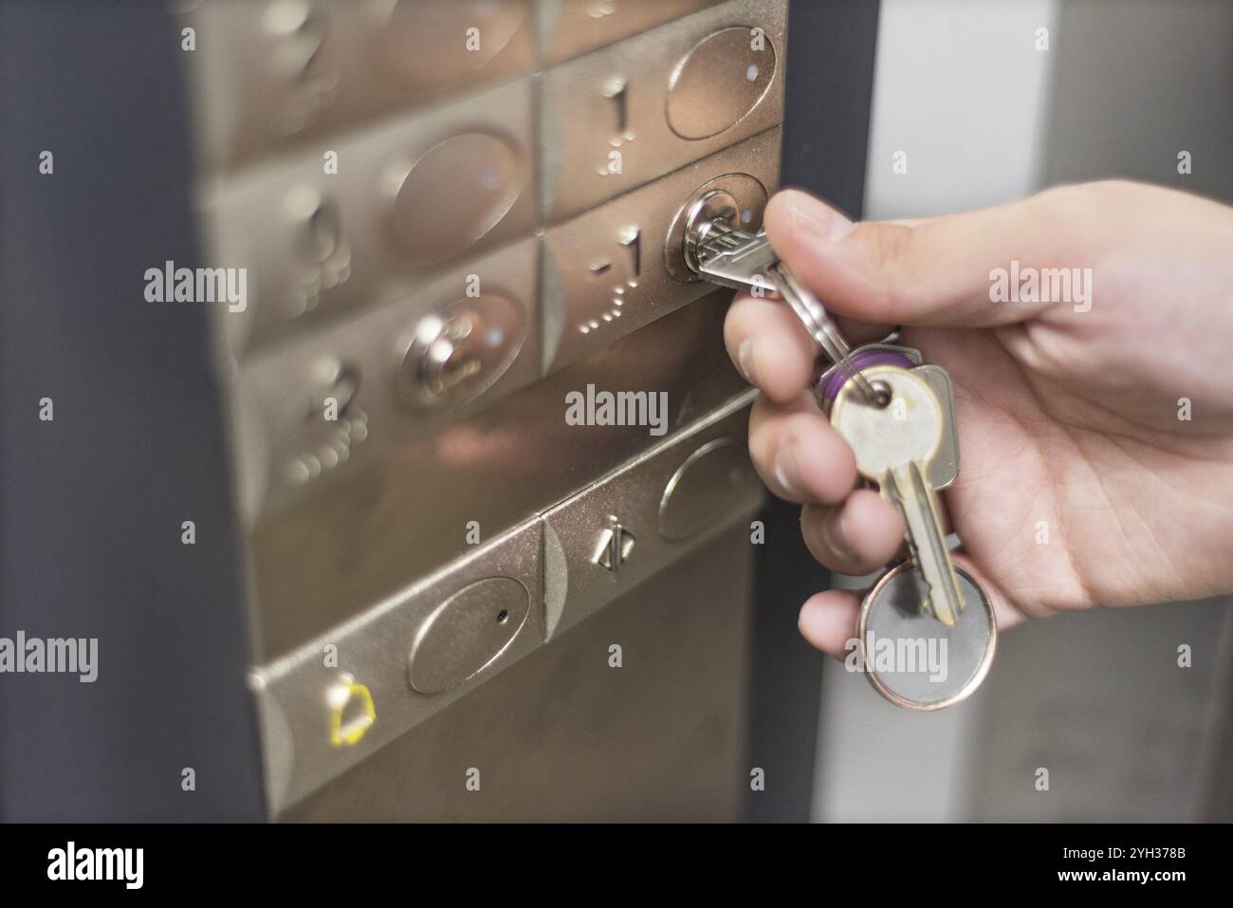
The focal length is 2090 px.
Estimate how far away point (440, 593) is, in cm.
41.7
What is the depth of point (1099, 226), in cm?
45.8
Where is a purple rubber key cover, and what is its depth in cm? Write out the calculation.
Position in the image: (863, 364)
Opposite edges: (822, 387), (901, 353)
Span in pixels = sqrt((901 - 822)^2 + (387 - 353)^2) = 86 px
Physical span: about 1.8 cm
Depth = focal length * physical span / span in pixels = 2090 * 1.8 / 86 = 43.7 cm
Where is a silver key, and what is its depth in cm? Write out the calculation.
Position in the image: (904, 469)
Opposite edges: (874, 365), (953, 624)
Span in pixels = sqrt((953 - 874)^2 + (624 - 365)^2) = 271 px
Physical span: about 5.5 cm
Depth = focal length * physical span / span in pixels = 2090 * 5.5 / 271 = 42.4 cm
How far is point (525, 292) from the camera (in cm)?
40.0
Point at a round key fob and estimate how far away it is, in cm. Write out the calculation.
Position in the image: (924, 641)
Opposite edges: (863, 601), (983, 680)
Span in pixels = sqrt((983 - 863)^2 + (680 - 601)^2) = 144 px
Physical span: about 3.0 cm
Depth = focal length * physical span / span in pixels = 2090 * 3.0 / 144 = 43.5 cm
